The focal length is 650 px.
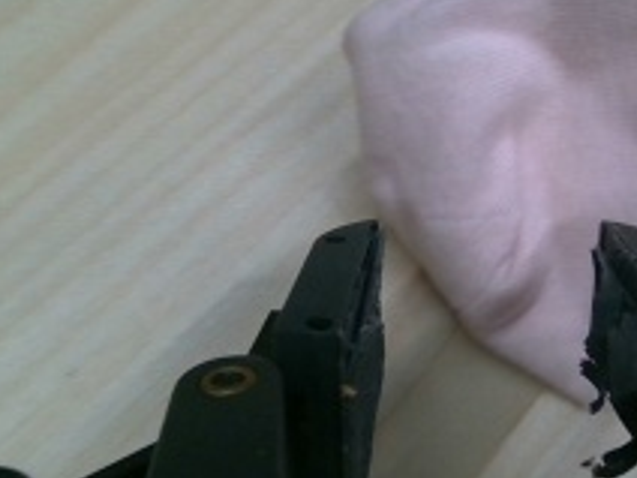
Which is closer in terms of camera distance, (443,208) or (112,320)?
(443,208)

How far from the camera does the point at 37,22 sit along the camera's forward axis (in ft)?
0.48

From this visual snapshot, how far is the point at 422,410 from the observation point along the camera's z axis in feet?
0.38

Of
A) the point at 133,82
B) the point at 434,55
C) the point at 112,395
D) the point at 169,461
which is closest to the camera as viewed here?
the point at 169,461

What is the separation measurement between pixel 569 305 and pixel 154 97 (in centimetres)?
9.1

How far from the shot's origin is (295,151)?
0.14m

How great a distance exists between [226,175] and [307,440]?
0.233 ft

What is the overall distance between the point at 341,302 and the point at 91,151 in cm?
7.8

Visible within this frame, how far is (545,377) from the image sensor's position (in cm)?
10.7

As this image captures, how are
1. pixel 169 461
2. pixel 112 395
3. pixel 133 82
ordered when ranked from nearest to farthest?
pixel 169 461
pixel 112 395
pixel 133 82

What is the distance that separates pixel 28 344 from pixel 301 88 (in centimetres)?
7.1

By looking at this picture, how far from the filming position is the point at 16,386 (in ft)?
0.39

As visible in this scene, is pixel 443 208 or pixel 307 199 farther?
pixel 307 199

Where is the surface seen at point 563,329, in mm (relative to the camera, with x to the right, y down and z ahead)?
(40, 15, 101)

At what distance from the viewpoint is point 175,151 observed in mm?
135

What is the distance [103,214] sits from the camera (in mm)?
130

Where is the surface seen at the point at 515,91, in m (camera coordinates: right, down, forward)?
(0.032, -0.024, 0.101)

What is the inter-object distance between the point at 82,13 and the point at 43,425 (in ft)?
0.28

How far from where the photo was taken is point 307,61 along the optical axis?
5.62 inches

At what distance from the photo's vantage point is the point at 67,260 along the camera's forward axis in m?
0.13

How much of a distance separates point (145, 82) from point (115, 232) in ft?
0.11

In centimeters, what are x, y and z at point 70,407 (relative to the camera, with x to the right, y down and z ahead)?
(-4.1, 2.9, 11.8)

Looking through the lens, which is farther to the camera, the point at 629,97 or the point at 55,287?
the point at 55,287
